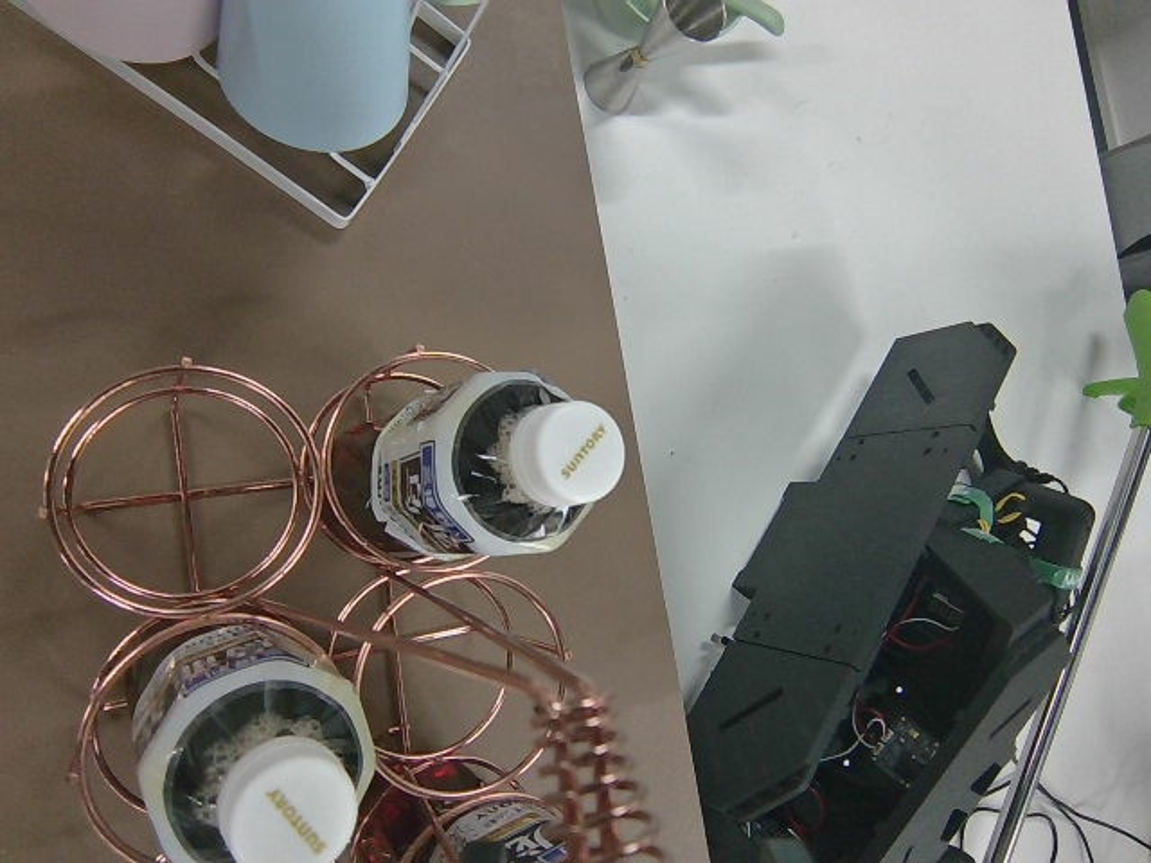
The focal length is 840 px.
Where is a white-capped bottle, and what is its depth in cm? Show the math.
Position in the image: (493, 462)
Edge pixels: (496, 373), (496, 554)
Size in the image = 554 - 373 = 181 px
True size ~ 5.9 cm
Distance = focal length * true size / size in the image = 840 * 5.9 / 181 = 27.4 cm
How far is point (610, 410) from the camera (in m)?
0.490
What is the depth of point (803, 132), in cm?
71.6
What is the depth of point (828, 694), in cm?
48.9
